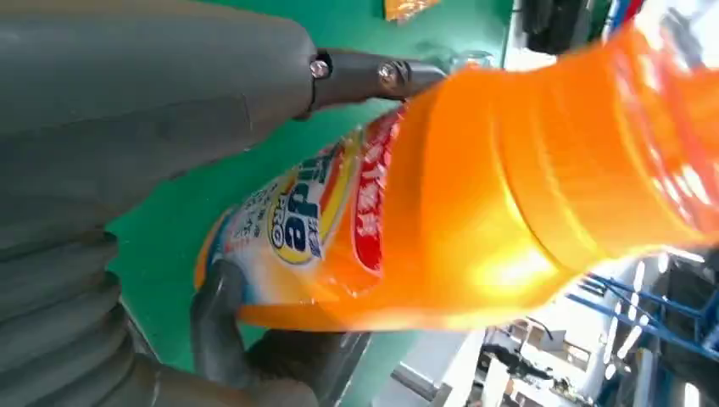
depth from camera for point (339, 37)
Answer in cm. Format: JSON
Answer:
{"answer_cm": 36.6}
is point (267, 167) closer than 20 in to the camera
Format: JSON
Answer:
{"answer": true}
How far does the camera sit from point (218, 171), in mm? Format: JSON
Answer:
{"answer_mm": 300}
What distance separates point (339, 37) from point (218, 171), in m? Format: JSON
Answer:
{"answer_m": 0.184}
